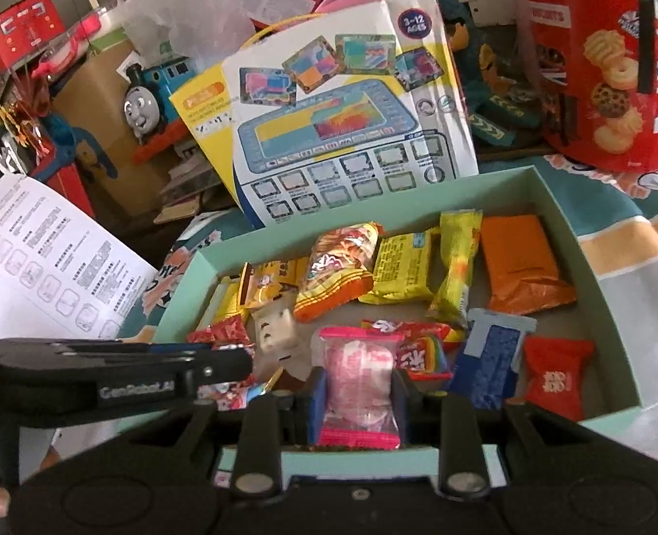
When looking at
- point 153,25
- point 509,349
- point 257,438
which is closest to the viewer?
point 257,438

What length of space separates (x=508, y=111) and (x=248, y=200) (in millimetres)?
382

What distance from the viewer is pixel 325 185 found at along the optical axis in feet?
1.431

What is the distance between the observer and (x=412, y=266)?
306 millimetres

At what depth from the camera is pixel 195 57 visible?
22.46 inches

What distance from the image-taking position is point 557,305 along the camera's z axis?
229 millimetres

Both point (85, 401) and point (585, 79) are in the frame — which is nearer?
point (85, 401)

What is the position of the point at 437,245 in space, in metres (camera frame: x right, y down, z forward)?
(0.100, -0.021, 0.323)

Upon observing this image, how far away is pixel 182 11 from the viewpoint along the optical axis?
0.503 m

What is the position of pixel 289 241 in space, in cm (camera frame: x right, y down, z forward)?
(-4.3, -2.9, 39.1)

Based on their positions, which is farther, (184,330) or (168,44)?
(168,44)

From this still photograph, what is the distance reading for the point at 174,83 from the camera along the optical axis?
0.556 meters

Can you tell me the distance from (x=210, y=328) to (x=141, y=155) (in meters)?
0.490

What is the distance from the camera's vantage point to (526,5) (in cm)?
28.3

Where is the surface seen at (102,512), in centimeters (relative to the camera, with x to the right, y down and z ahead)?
(-3.9, 3.9, 4.0)

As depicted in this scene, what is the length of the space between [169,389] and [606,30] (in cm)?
42.3

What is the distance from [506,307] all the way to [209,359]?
0.207 metres

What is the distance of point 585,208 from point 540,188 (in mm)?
76

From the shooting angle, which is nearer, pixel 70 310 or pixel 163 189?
pixel 70 310

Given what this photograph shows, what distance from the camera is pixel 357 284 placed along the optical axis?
30.4 cm

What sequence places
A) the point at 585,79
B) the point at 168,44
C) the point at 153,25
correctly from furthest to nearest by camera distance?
1. the point at 168,44
2. the point at 153,25
3. the point at 585,79

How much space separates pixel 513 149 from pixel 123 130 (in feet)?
2.381

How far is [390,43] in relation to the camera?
0.290m
